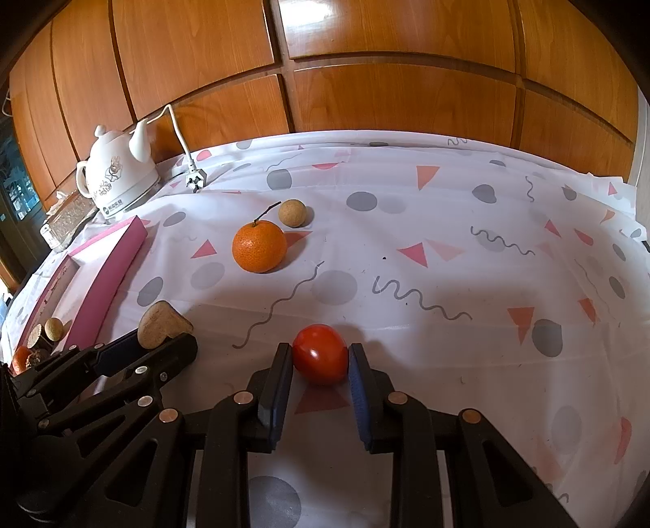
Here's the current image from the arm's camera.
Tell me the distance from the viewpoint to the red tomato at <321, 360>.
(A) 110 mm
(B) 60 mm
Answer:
(A) 110 mm
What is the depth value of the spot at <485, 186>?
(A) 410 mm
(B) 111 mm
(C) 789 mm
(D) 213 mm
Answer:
(D) 213 mm
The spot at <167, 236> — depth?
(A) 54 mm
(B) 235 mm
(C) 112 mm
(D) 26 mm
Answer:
(B) 235 mm
